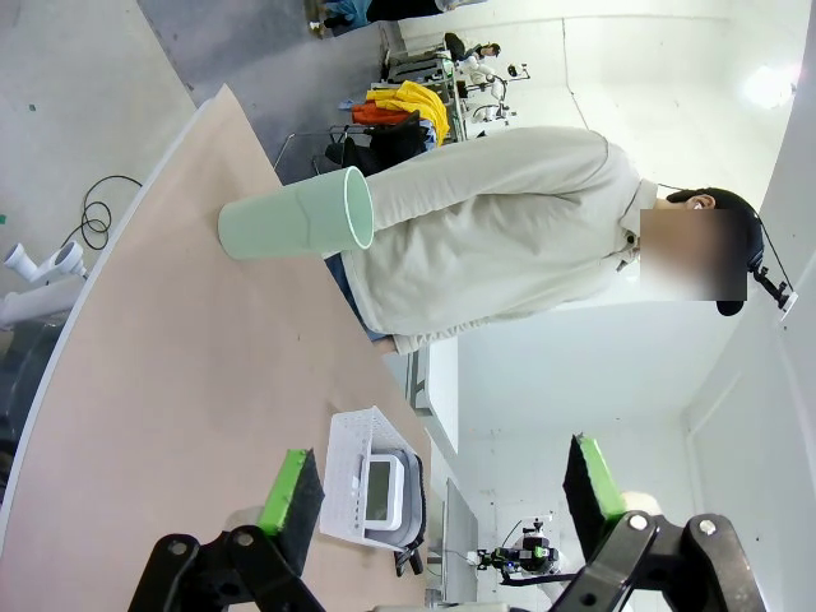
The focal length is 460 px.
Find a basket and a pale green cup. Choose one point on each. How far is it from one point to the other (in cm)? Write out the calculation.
Basket: pixel (342, 490), depth ≈ 65.5 cm
Pale green cup: pixel (300, 221), depth ≈ 44.6 cm
Gap in the image plane ≈ 35.7 cm
Depth gap = 65.5 - 44.6 = 20.9 cm
Straight-line distance = √(gap in the image plane² + depth gap²) = √(35.7² + 20.9²) = 41.4 cm
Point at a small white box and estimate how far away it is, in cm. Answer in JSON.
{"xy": [380, 487], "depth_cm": 78.0}
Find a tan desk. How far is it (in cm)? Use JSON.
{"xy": [154, 384], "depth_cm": 36.7}
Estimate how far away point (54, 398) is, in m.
0.259
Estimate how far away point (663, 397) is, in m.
3.227
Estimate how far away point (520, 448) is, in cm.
372.0
